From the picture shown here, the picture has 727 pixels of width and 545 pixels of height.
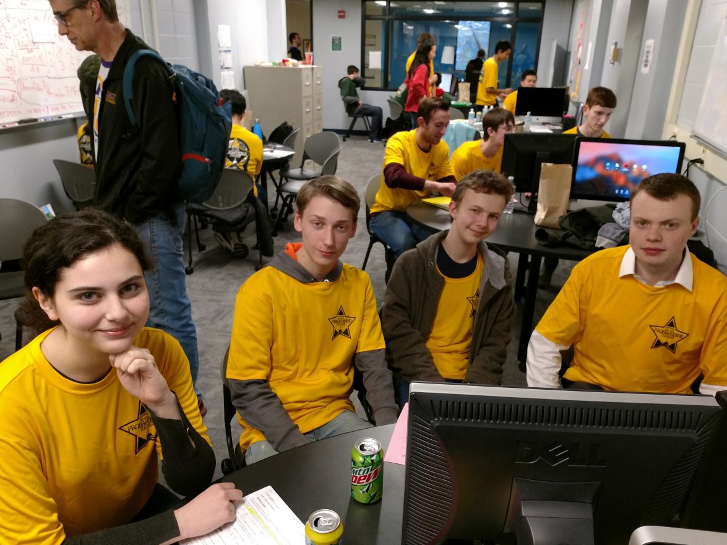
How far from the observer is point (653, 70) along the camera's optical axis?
12.0 feet

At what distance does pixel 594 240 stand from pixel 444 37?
924cm

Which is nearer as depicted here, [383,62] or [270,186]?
[270,186]

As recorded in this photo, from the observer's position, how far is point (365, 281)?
161 centimetres

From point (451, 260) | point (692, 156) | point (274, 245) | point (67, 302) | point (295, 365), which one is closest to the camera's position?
point (67, 302)

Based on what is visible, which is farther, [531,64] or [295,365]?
[531,64]

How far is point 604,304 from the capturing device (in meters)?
1.61

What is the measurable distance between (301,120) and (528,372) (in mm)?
6152

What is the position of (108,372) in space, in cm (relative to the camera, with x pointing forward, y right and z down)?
(108, -51, 20)

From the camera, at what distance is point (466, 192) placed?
1.91m

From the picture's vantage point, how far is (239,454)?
1.47 m

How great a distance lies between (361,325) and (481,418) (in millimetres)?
912

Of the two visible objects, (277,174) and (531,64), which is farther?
(531,64)

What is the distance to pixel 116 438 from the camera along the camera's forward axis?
1088 millimetres

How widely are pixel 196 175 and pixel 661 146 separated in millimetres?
2108

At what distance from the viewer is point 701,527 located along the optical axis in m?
0.74

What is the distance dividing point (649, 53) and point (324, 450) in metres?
4.01

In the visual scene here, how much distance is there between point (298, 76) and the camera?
6.95 m

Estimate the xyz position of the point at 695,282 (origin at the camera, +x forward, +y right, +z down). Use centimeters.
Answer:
(153, 95, 3)

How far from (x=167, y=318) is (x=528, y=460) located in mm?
1758

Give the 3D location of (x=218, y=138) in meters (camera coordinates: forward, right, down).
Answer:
(2.04, -0.56, -0.51)

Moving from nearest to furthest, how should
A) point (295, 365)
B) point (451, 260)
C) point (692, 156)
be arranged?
point (295, 365)
point (451, 260)
point (692, 156)

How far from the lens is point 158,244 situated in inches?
80.2
